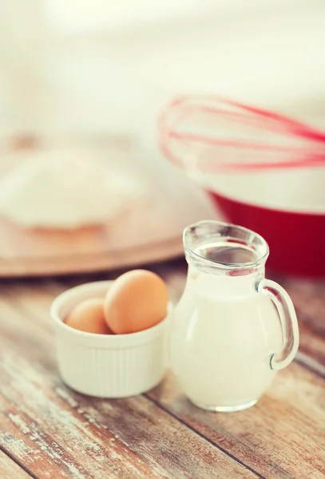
distance from camera to the spot at pixel 286,253: 0.95 m.
the glass jug of milk z-depth: 0.74 m.
distance the spot at pixel 315,311 to the brown egg at 136,302: 0.22 m.
